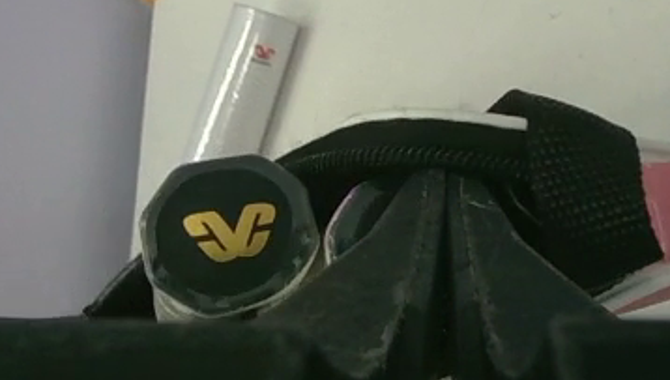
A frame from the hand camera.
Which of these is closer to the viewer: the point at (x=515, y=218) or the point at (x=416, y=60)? point at (x=515, y=218)
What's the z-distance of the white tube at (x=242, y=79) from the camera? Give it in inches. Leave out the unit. 30.6
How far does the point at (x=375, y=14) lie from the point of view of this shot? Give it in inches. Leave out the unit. 28.7
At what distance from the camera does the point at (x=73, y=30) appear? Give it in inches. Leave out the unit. 38.5
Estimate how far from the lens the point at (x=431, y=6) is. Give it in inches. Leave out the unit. 26.7
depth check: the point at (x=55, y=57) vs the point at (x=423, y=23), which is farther point at (x=55, y=57)
